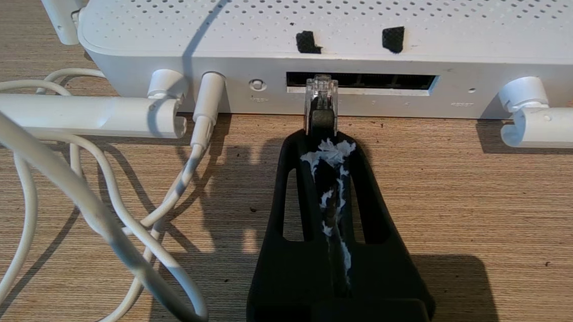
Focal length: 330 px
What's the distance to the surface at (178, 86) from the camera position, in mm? 121
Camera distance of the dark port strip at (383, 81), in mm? 123
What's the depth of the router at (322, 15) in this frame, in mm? 118
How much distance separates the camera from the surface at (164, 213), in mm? 104
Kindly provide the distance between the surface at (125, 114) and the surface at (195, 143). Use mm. 27
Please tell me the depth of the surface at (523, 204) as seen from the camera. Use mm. 120
